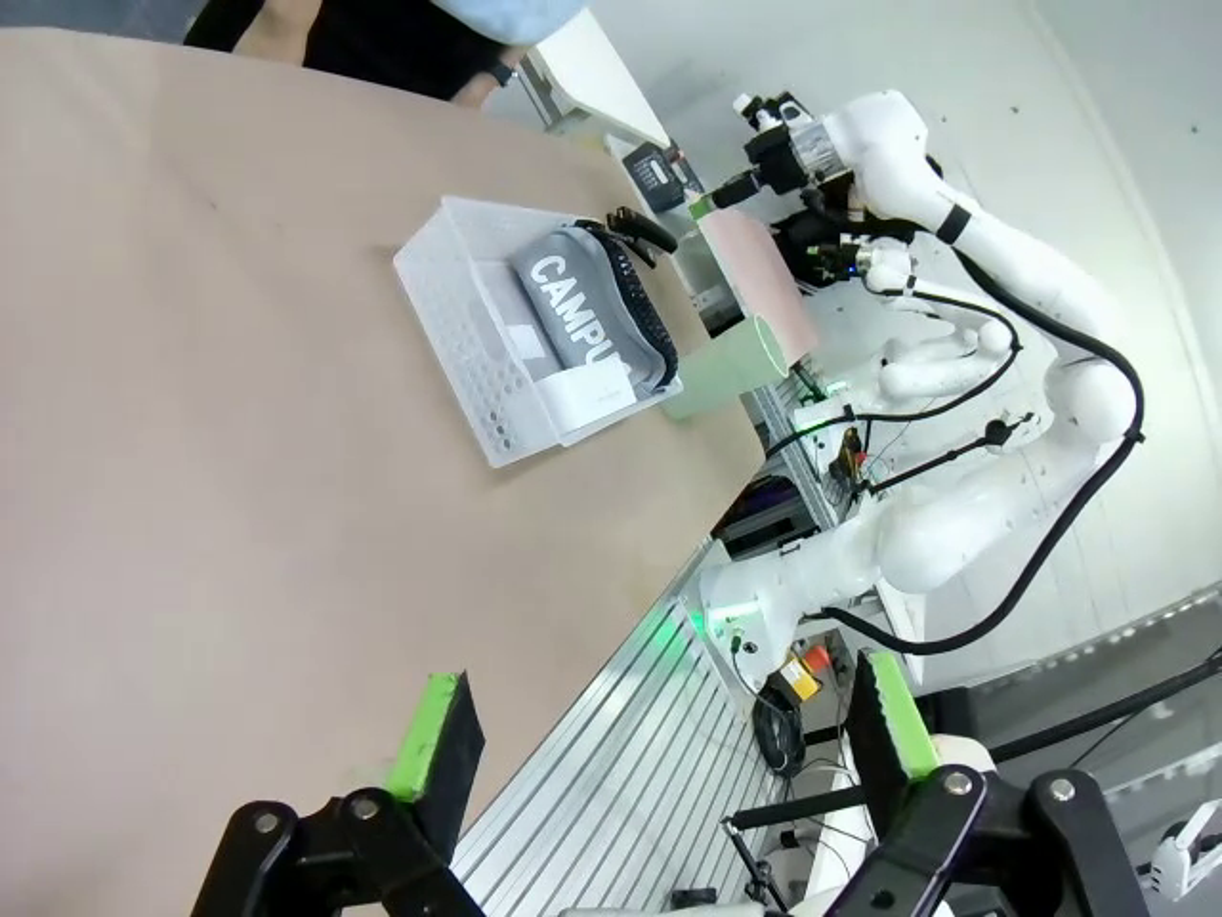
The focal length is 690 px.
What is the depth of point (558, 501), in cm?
60.4
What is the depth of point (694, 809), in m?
0.829
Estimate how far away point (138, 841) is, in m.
0.223
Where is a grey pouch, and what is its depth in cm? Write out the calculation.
Position in the image: (596, 310)
Edges: (556, 230), (638, 398)
Size in the image = sqrt((638 - 556)^2 + (398 - 230)^2) = 187 px
Actual size ≈ 18.8 cm
Depth = focal length * actual size / size in the image = 690 * 18.8 / 187 = 69.4 cm
